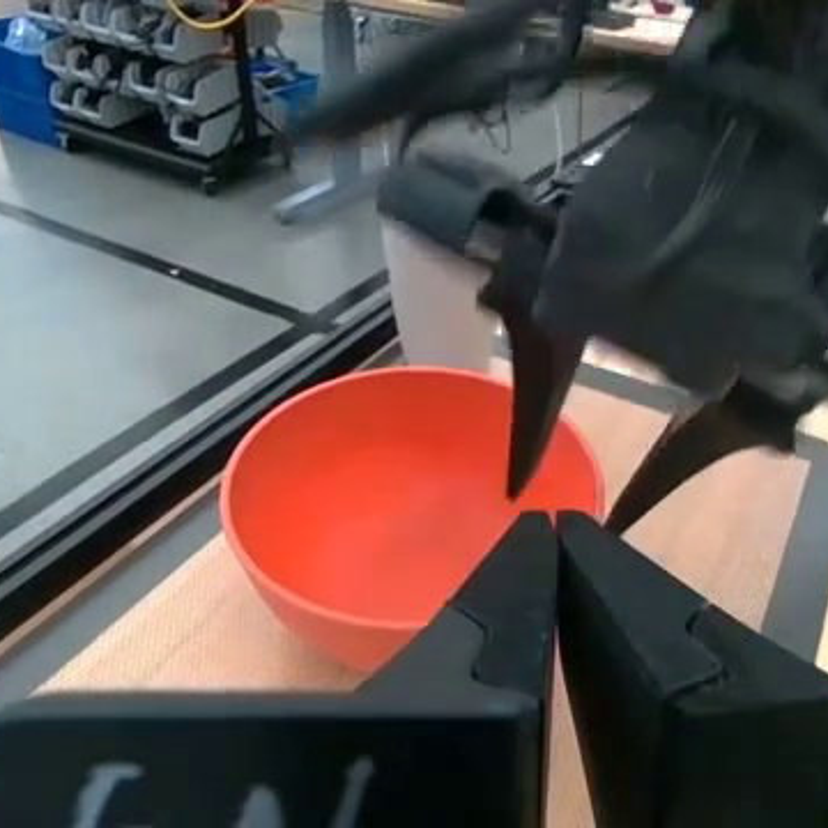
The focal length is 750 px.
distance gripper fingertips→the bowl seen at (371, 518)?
10 inches
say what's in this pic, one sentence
An empty red-orange bowl sits on a tan surface, with black gripper fingers in the foreground and another dark gripper reaching over the bowl.
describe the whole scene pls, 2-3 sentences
Two black grippers are near an empty red-orange bowl on a tan work surface, one in the foreground with its fingers together and another above with its fingers apart. A pale container stands behind the bowl. In the background there's a grey floor with dark lines, a rack of grey bins and some blue containers.
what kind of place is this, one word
Workshop
